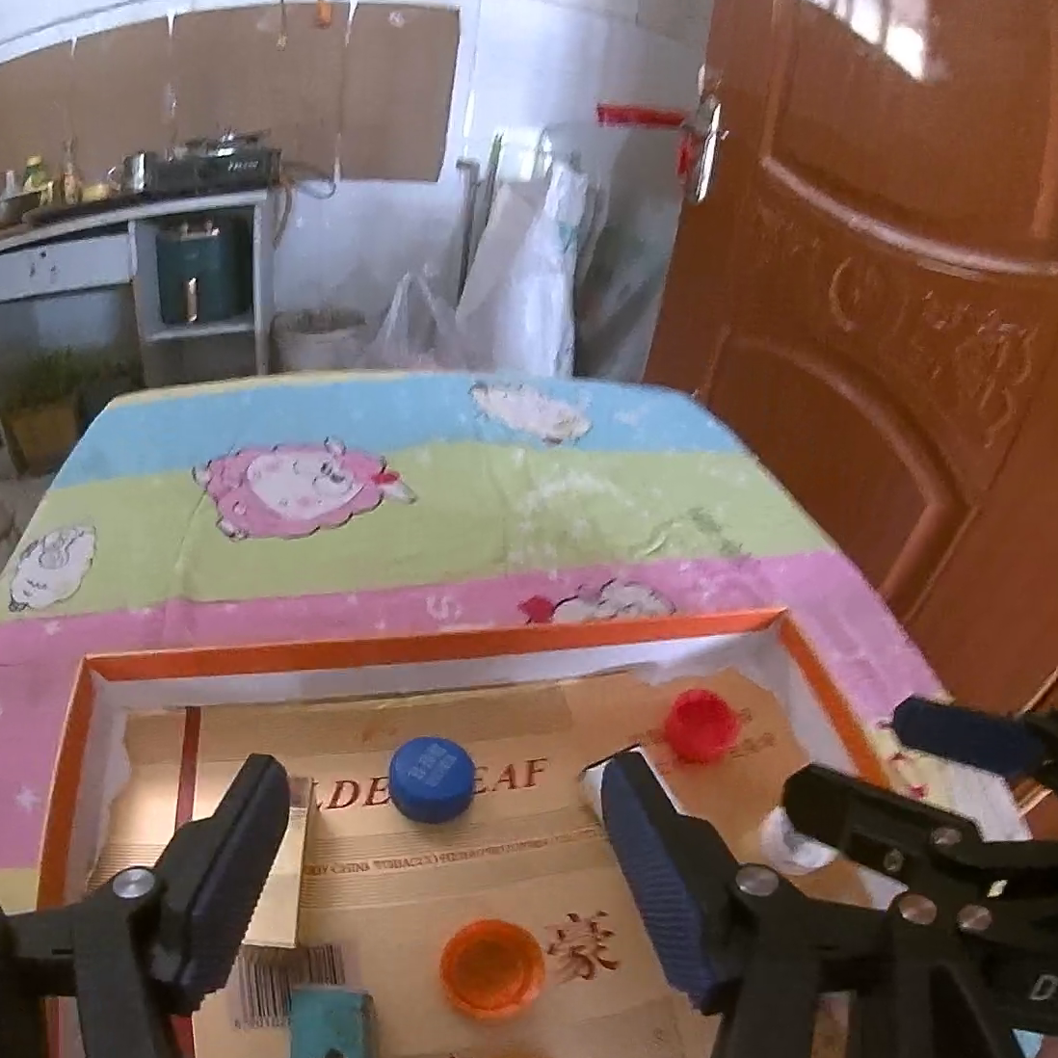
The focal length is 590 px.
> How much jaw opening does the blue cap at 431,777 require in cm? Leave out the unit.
3.0
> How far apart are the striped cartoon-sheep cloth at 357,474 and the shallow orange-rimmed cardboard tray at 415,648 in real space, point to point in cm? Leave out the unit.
17.2
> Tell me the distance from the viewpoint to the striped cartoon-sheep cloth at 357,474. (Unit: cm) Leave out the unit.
35.1
